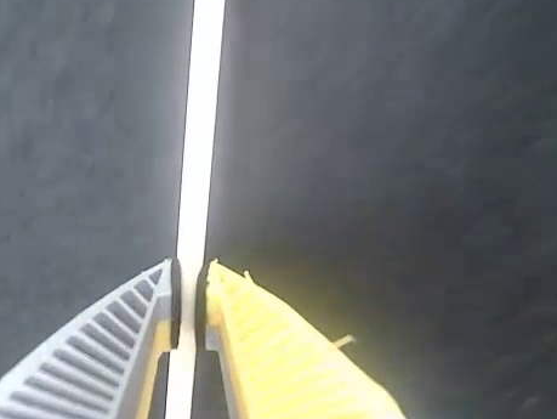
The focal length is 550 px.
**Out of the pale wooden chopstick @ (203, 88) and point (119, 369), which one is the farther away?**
The pale wooden chopstick @ (203, 88).

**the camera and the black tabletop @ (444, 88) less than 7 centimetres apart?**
No.

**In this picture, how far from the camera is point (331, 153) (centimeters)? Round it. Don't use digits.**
Thirteen centimetres.

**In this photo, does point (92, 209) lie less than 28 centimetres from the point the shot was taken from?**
Yes.

